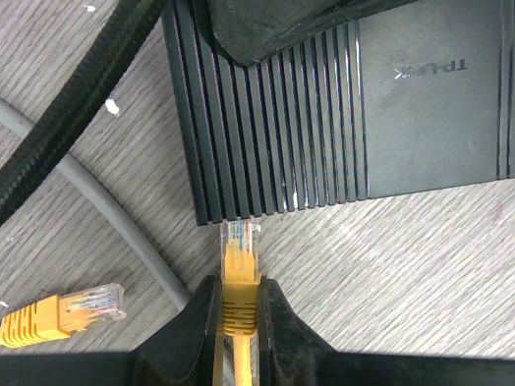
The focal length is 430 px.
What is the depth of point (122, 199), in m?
0.145
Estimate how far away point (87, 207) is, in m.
0.144
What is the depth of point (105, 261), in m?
0.150
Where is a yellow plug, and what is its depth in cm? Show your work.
Position in the image: (49, 319)
Opposite edges: (31, 303), (39, 342)
Span in the image = √((39 − 31)² + (342 − 303)²) = 40 px
Actual span ≈ 1.4 cm
Depth = focal length × actual span ÷ span in the image = 430 × 1.4 ÷ 40 = 15.1 cm
